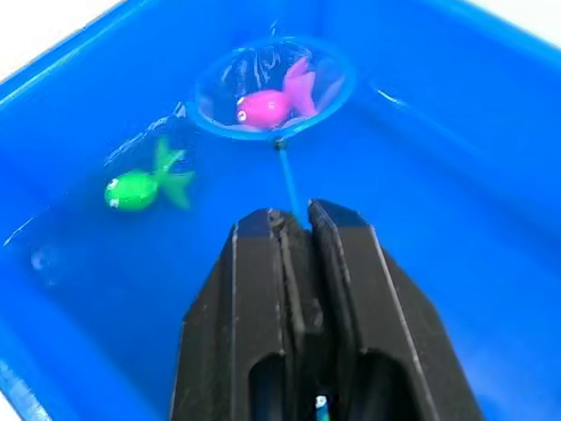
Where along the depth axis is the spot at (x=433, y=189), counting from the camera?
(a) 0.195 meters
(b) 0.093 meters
(a) 0.195 meters
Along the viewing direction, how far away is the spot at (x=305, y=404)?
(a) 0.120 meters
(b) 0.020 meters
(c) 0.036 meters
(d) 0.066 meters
(d) 0.066 meters
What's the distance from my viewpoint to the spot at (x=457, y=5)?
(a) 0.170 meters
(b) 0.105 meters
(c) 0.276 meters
(a) 0.170 meters
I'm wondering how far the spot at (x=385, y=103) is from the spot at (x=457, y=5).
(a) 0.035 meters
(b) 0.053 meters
(b) 0.053 meters
